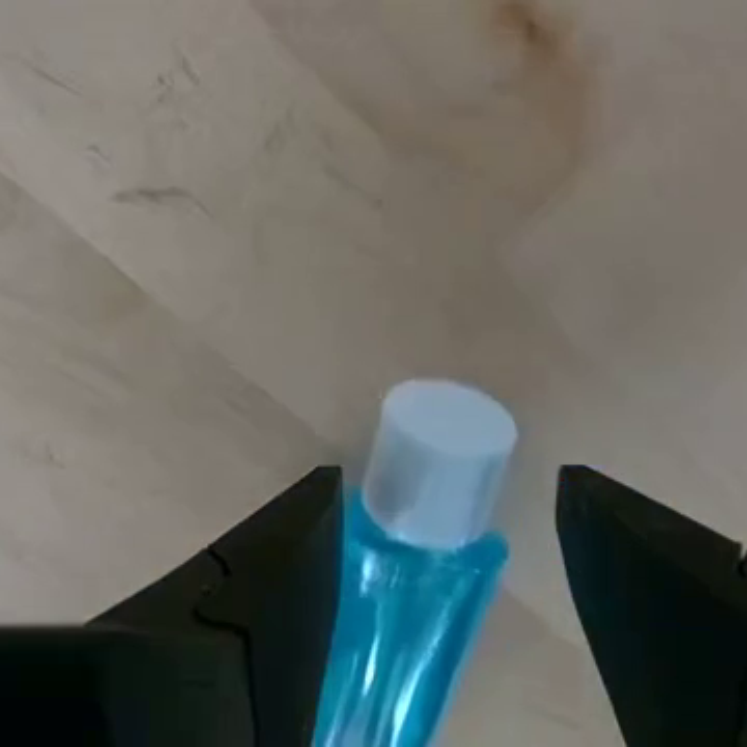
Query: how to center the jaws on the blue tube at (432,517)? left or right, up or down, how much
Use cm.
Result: left by 0.1 centimetres, down by 1.4 centimetres
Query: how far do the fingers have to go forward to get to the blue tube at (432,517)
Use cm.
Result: 1.4 centimetres
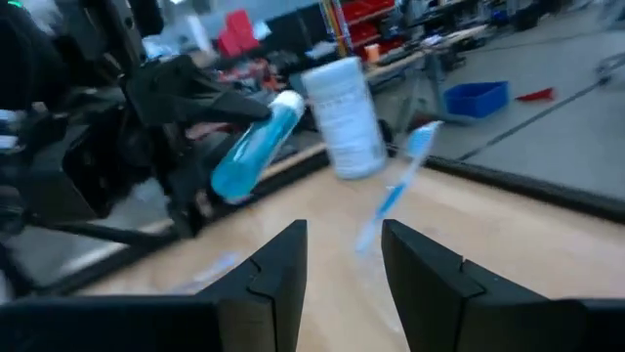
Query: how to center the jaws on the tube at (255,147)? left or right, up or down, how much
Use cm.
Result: left by 4.2 centimetres, up by 1.1 centimetres
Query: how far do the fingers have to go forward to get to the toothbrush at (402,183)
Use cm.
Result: 20.1 centimetres
